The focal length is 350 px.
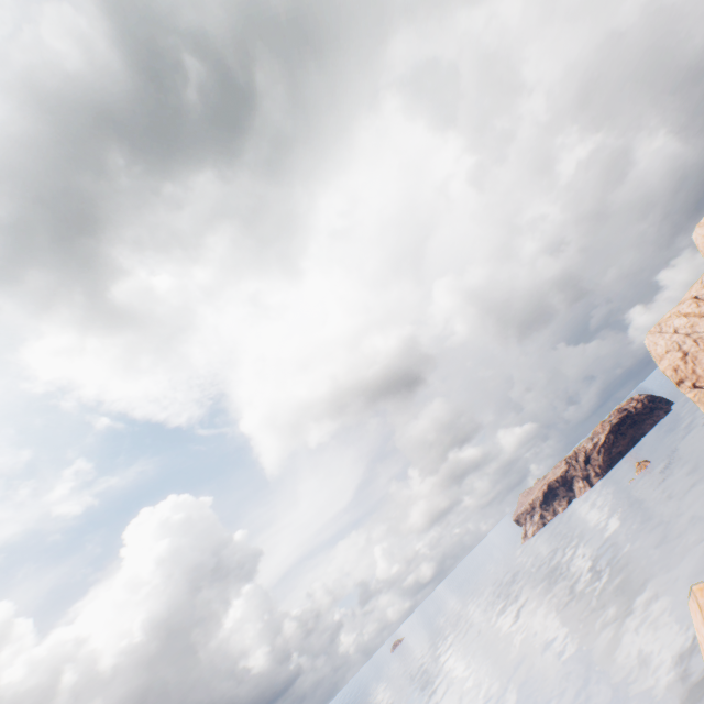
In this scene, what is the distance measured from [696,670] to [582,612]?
3933cm

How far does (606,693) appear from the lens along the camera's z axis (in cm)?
4972

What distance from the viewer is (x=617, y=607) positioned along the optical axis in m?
64.9

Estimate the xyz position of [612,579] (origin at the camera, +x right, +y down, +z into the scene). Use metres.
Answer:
(55.75, 48.68, 75.44)

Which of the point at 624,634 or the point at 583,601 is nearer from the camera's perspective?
the point at 624,634

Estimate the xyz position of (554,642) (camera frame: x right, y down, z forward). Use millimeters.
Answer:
(42485, 60907, 73688)

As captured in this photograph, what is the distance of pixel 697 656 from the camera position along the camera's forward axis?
42344 mm

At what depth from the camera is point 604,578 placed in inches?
3105

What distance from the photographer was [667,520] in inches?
3000

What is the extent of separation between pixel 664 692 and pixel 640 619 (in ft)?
57.3

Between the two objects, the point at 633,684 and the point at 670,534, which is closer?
the point at 633,684

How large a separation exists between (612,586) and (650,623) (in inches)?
849

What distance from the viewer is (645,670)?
47.3 meters

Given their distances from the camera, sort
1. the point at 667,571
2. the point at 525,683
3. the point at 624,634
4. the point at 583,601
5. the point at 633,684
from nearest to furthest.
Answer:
the point at 633,684 → the point at 624,634 → the point at 667,571 → the point at 525,683 → the point at 583,601

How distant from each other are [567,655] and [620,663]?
17535mm

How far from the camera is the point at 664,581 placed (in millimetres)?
59594

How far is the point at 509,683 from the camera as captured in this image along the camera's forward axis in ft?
248

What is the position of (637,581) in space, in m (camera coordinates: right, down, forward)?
(53.98, 43.37, 66.56)

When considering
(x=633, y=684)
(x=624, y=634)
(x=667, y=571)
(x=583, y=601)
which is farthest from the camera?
(x=583, y=601)

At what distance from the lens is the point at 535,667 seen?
237ft

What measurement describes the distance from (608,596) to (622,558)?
515 inches

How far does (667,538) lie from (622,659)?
29.8 m

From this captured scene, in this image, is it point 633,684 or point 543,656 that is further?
point 543,656
